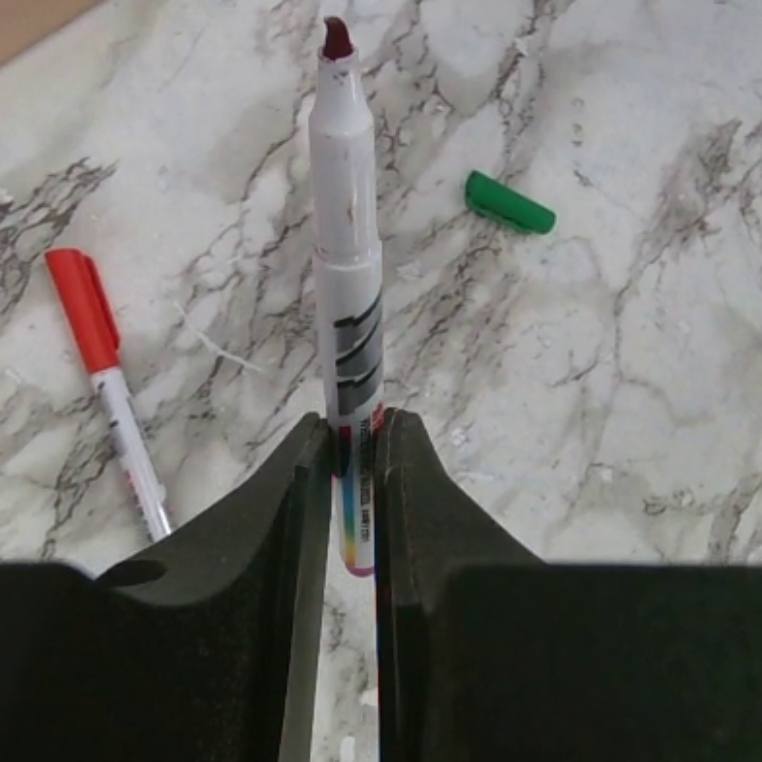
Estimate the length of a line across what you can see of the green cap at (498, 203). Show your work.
Real size ≈ 4.1 cm
Edge pixels: (465, 186), (549, 230)
Apparent size = sqrt((549 - 465)^2 + (230 - 186)^2) = 95 px
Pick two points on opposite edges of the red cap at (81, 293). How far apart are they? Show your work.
Real size ≈ 4.0 cm
Edge pixels: (65, 249), (108, 367)
Apparent size = sqrt((108 - 65)^2 + (367 - 249)^2) = 126 px
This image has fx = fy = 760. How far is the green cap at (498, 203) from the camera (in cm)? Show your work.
Distance from the camera = focal length * real size / apparent size = 760 * 4.1 / 95 = 32.8 cm
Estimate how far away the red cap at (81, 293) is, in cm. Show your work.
Distance from the camera = focal length * real size / apparent size = 760 * 4.0 / 126 = 24.1 cm
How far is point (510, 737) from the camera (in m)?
0.03
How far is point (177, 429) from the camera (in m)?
0.26
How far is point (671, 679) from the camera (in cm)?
3.2
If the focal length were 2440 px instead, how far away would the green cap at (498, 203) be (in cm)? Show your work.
Distance from the camera = focal length * real size / apparent size = 2440 * 4.1 / 95 = 105.3 cm
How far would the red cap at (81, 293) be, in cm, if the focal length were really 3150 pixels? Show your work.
Distance from the camera = focal length * real size / apparent size = 3150 * 4.0 / 126 = 100.0 cm
